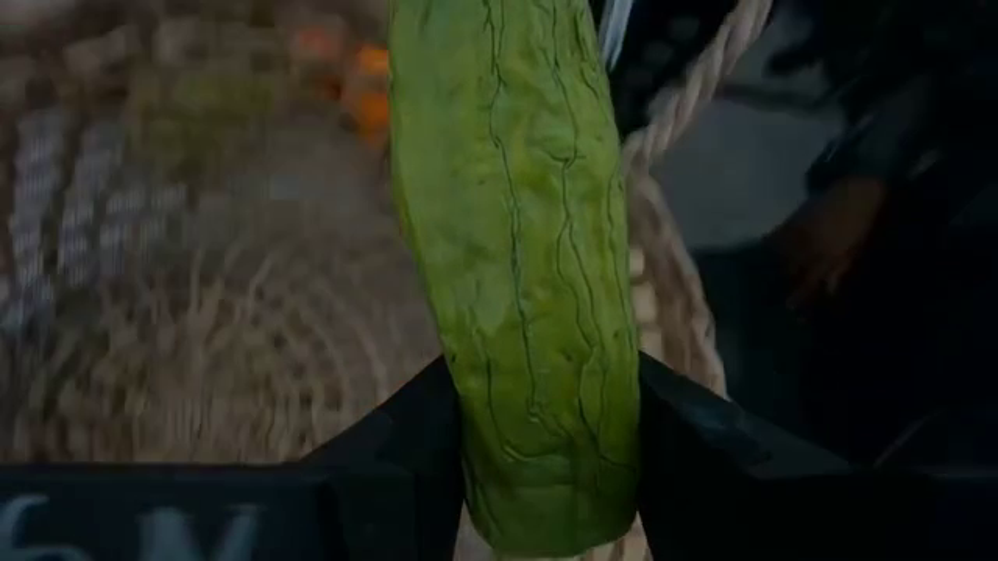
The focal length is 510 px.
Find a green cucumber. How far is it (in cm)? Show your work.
Location: (523, 265)
Edges: (424, 284), (628, 269)
Size in pixels = sqrt((628 - 424)^2 + (284 - 269)^2) = 205 px
Actual size: about 3.6 cm
Depth = focal length * actual size / size in pixels = 510 * 3.6 / 205 = 9.0 cm
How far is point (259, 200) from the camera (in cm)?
32.6
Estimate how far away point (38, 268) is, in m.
0.275
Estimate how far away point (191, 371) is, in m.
0.292
